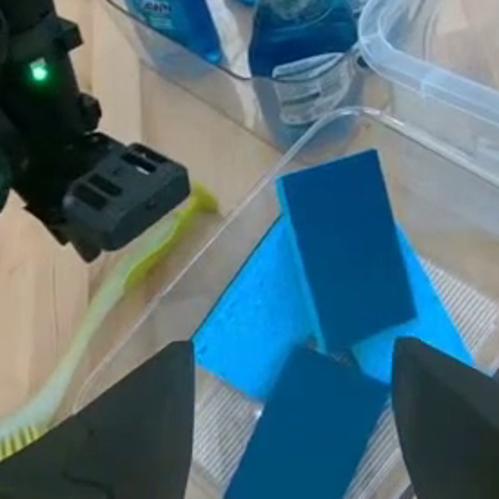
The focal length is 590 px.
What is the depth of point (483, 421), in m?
0.073
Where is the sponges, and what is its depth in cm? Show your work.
Location: (342, 269)
Opposite edges: (328, 164), (371, 338)
Apparent size = √((371 - 328)² + (338 - 164)²) = 179 px
Real size ≈ 10.4 cm
Distance from the camera = focal length · real size / apparent size = 590 · 10.4 / 179 = 34.3 cm
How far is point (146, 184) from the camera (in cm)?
27.2
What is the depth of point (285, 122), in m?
0.423
